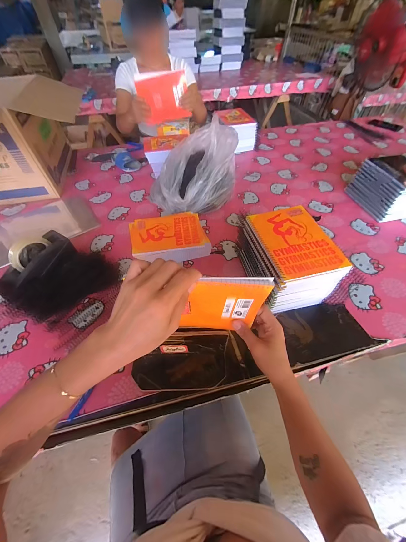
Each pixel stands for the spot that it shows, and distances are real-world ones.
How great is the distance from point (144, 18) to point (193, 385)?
1.477 m

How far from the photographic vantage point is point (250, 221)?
516mm

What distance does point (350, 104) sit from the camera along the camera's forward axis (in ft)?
6.244

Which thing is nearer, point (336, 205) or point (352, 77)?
point (336, 205)

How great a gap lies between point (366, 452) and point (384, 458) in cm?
8.2

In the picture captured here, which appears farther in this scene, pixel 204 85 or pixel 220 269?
pixel 204 85

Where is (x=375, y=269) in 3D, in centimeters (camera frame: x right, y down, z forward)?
(50.6, -0.3, 62.7)

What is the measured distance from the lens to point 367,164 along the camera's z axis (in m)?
0.781

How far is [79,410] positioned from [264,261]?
19.07 inches

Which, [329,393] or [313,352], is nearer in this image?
[313,352]

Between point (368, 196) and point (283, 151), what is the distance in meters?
0.504

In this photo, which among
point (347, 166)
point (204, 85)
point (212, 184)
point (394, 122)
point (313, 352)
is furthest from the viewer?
point (204, 85)

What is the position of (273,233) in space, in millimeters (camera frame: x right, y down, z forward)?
(159, -85, 486)

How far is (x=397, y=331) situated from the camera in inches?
20.22

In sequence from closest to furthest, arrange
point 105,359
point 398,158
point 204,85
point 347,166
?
point 105,359
point 398,158
point 347,166
point 204,85

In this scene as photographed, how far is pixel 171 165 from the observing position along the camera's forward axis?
0.746m

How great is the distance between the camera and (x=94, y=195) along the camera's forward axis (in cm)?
87.9

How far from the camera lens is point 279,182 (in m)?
0.919

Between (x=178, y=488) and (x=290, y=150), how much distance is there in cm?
135.5

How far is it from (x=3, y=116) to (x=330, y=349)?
43.97 inches

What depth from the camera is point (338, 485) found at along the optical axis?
32.4 centimetres

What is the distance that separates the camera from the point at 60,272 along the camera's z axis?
0.577 meters

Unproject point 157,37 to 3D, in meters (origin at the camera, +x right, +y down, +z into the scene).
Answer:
(-0.221, -1.125, 1.034)
